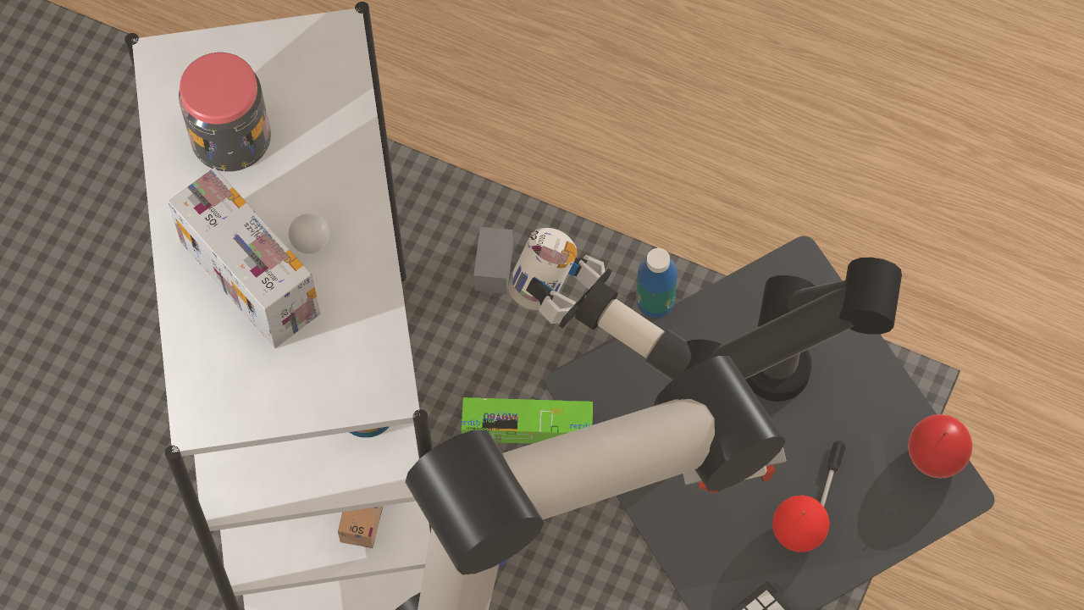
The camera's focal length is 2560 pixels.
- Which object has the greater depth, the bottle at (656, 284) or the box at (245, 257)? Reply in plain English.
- That would be the bottle.
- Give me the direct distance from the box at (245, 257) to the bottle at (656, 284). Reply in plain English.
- Close to 87 centimeters.
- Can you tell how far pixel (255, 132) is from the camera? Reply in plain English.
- Pixel (255, 132) sits about 271 centimeters away.
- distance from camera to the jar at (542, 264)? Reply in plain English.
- Roughly 321 centimeters from the viewpoint.
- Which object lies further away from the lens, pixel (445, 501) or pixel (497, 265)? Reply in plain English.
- Looks like pixel (497, 265).
